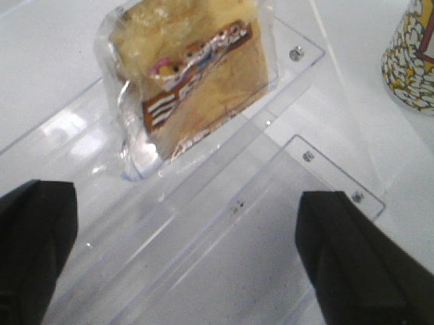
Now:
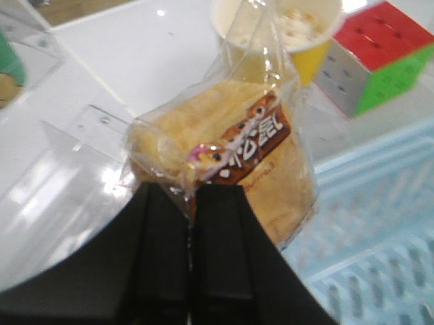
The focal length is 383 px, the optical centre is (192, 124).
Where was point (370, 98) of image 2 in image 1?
out of view
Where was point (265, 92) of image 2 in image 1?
moved
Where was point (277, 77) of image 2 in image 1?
moved
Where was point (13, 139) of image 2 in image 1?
[82, 26]
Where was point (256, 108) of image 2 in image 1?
moved
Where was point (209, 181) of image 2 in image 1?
moved
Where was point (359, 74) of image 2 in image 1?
out of view
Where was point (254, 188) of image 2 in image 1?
moved
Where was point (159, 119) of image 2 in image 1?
moved
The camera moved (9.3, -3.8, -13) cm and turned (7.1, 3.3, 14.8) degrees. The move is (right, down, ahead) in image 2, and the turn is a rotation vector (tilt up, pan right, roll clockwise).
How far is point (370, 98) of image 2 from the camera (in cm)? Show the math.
Same point in image 1: out of view, so can't triangulate
Estimated depth ≈ 45.1 cm
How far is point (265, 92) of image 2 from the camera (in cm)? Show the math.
Same point in image 1: it moved, so can't triangulate
Estimated depth ≈ 13.7 cm
